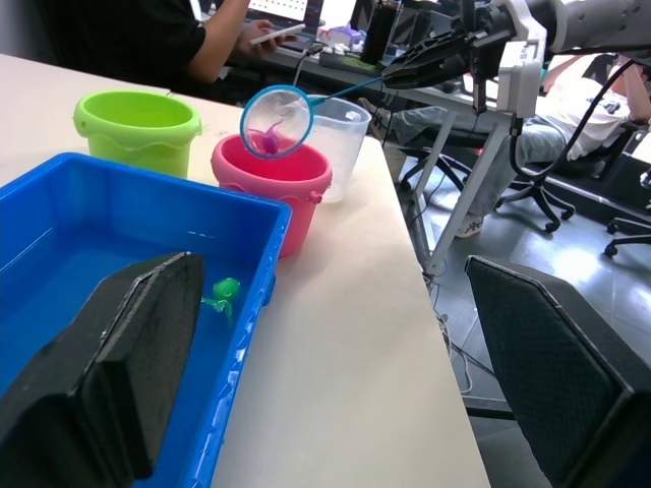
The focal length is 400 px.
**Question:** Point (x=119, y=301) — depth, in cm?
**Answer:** That's 6.5 cm.

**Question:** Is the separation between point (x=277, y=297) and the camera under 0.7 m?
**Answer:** Yes.

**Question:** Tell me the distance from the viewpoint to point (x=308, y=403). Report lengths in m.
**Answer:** Somewhere near 0.246 m.

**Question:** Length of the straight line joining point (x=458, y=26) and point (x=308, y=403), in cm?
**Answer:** About 31.0 cm apart.

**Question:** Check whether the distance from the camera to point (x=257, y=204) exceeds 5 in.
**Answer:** Yes.

